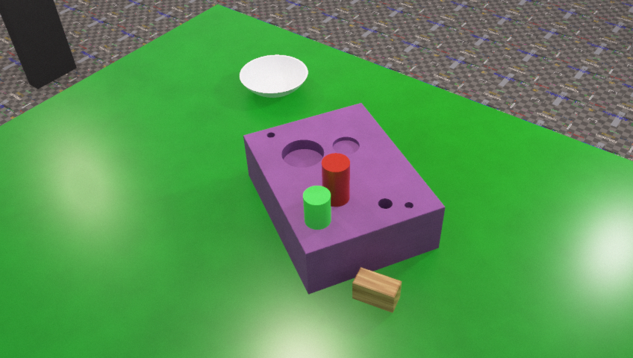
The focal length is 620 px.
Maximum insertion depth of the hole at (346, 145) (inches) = 0.2
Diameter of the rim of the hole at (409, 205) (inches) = 0.4
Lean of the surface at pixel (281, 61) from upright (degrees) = 34
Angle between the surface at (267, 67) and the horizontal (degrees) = 46
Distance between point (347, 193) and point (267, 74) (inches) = 15.3
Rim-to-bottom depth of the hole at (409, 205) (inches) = 0.3
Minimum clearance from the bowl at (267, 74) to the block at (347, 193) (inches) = 5.0
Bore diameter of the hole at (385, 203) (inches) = 0.6
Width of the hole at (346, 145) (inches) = 1.3
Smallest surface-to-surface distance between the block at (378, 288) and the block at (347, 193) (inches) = 0.4
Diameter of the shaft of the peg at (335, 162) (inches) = 1.2
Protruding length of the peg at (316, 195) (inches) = 1.5
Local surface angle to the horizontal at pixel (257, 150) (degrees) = 0
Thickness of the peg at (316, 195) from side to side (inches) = 1.2
